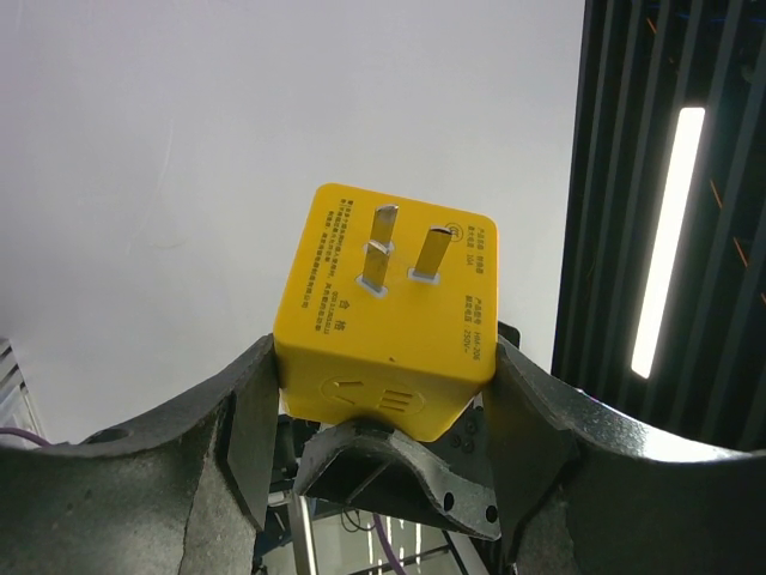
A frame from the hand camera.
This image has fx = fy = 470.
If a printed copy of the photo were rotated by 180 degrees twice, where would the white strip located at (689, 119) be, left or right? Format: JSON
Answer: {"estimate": "right"}
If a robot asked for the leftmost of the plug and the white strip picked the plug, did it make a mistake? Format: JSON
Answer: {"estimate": "no"}
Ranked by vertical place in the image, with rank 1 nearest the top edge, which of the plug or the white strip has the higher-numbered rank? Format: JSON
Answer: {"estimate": "the plug"}
